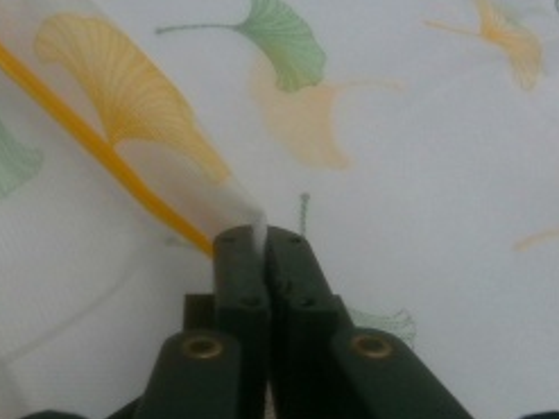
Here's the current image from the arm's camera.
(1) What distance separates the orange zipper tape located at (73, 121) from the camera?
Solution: roughly 122 mm
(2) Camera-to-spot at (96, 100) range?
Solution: roughly 124 mm
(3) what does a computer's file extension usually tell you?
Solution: the type of file
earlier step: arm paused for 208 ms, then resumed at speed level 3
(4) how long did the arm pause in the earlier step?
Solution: 208 ms
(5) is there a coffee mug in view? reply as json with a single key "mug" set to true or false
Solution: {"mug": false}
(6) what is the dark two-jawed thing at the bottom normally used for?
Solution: grasping and holding things
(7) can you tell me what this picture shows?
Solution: a dark gripper is pinching a thin white material printed with yellow and green fan-shaped leaves, next to an orange strip.
